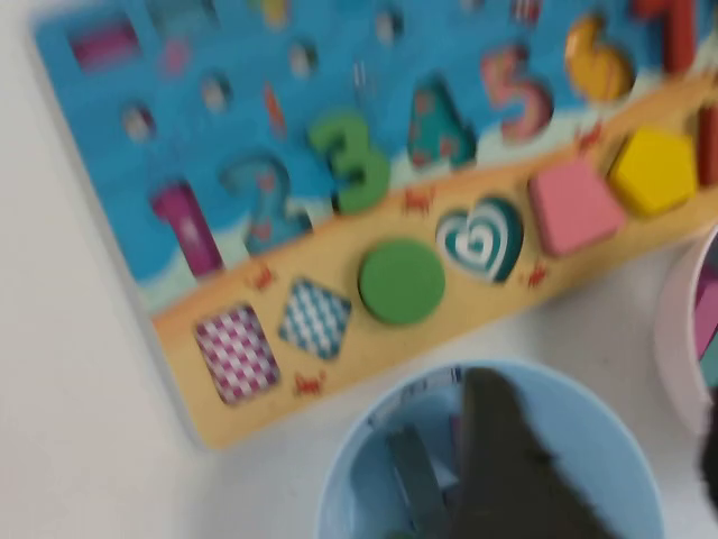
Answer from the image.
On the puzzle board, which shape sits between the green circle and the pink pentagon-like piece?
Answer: A heart
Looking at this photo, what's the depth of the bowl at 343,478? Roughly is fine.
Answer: 25 cm
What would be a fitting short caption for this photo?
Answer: Colorful number and shape puzzle beside bowls
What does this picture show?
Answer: A colorful children's puzzle board with numbers and shapes lies on a white surface, next to a light blue bowl holding some pieces and part of a pale pink container, with blurry dark gripper parts in the foreground.
